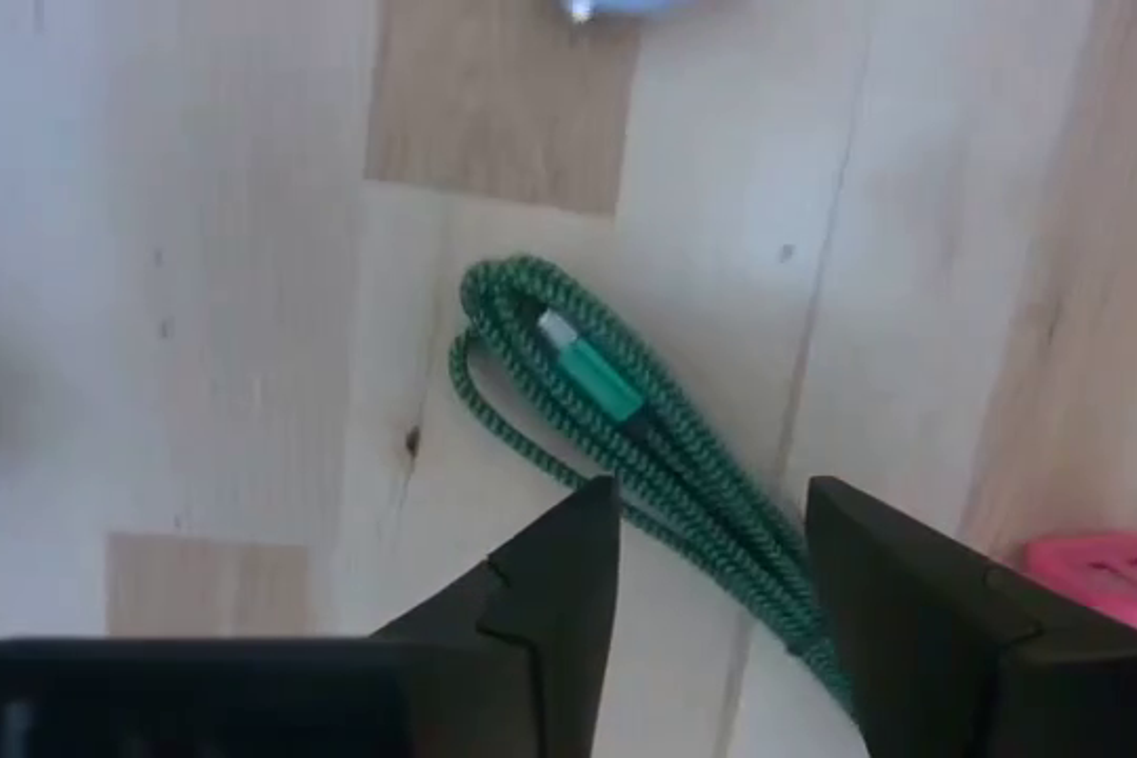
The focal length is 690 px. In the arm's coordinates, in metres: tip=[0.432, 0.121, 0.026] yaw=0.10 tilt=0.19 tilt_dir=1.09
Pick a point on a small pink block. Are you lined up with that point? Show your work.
Small pink block: at (1119, 571)
Spot straight below the gripper: (691, 452)
Gap right in the image ≈ 0.091 m
Gap up in the image ≈ -0.027 m
Image right, in the arm's axes = (cos(yaw), sin(yaw)) = (cos(0.10), sin(0.10)) = (0.995, 0.100)
Image up, in the arm's axes = (-sin(yaw), cos(yaw)) = (-0.100, 0.995)
Move = gap right · image right + gap up · image up = 0.091 · (0.995, 0.100) + (-0.027) · (-0.100, 0.995) = (0.093, -0.018) m
Target = tip + move = (0.432, 0.121) + (0.093, -0.018) = (0.525, 0.103) m
Length of the move = √(0.093² + (-0.018)²) = 0.095 m
Lined up (within 0.02 m)? 0.095 ≥ 0.02, so no
